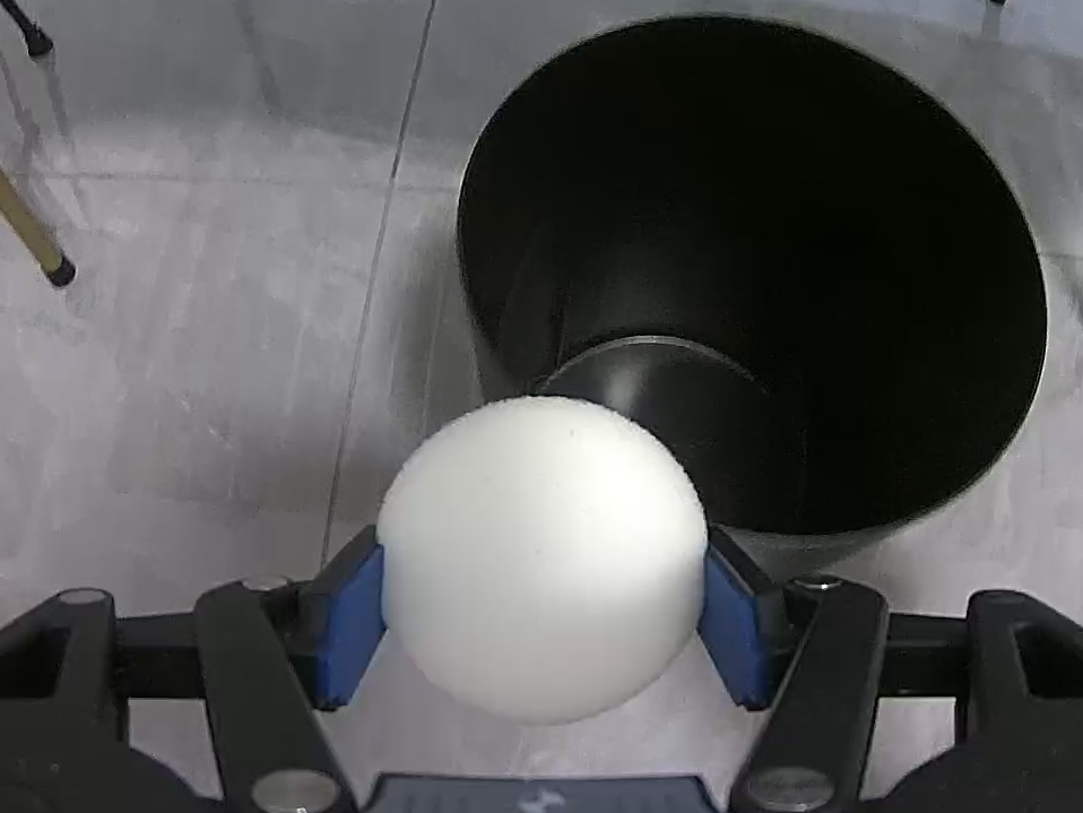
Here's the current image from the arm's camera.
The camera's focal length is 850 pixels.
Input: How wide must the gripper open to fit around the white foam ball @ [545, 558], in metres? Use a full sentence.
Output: The real width of the white foam ball @ [545, 558] is roughly 0.051 metres.
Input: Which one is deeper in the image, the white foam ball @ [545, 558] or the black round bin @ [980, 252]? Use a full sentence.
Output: In this photo, of the black round bin @ [980, 252] and the white foam ball @ [545, 558], the more distant one is the black round bin.
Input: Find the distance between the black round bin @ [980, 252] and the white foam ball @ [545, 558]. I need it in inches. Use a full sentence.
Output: The estimated distance from the white foam ball @ [545, 558] to the black round bin @ [980, 252] is 10.5 inches.
